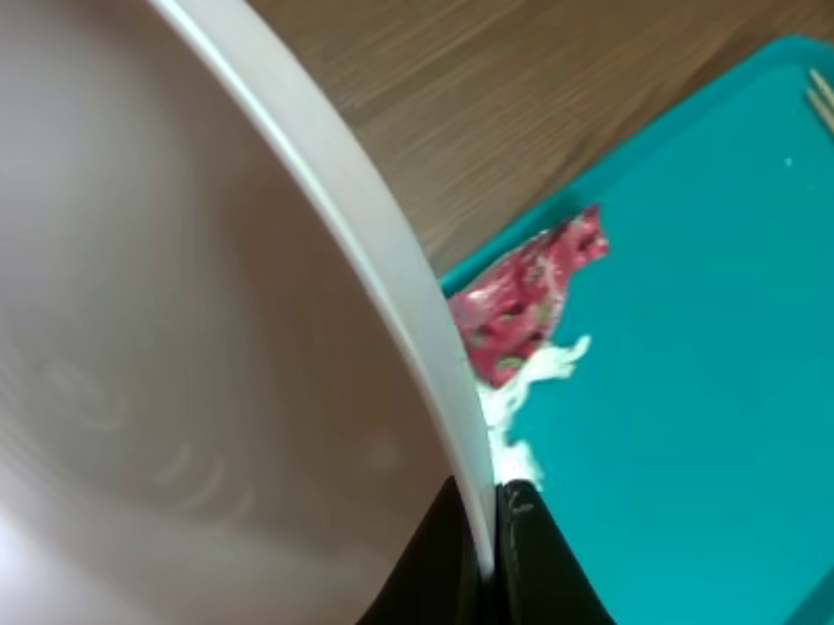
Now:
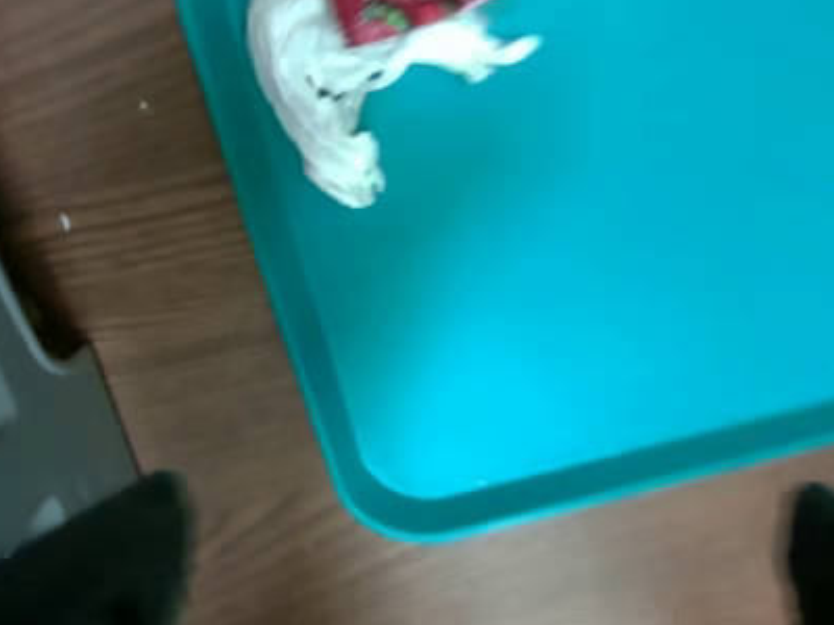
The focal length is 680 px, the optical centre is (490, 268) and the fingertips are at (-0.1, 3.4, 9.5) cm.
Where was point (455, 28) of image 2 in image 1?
[544, 351]
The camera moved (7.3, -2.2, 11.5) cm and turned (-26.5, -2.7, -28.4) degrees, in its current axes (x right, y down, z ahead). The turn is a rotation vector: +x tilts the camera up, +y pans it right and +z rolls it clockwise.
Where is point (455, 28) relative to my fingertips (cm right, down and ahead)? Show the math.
Match in image 1: (544, 351)
Lens distortion: small
With the camera's turn undone = (544, 351) rotated by (26.5, 2.7, 28.4) degrees = (610, 66)
Shift in x = 610 - 455 = 155 px
Pixels from centre = 610 - 490 = 120 px
Depth = (focal length · move right - pixels from centre · move ahead) / shift = (680 · 7.3 - 120 · 11.5) / 155 = (4964 - 1380) / 155 = 3584 / 155 = 23.1 cm
Right of the camera = (x - centre x) · depth / focal length = (455 - 490) · 23.1 / 680 = -1.2 cm
Down from the camera = (y - centre y) · depth / focal length = (28 - 268) · 23.1 / 680 = -8.2 cm
Offset = (right, down, depth) - fingertips = (-1.2, -8.2, 23.1) - (-0.1, 3.4, 9.5) = (-1.1, -11.6, 13.6) cm
Between the fingers? no
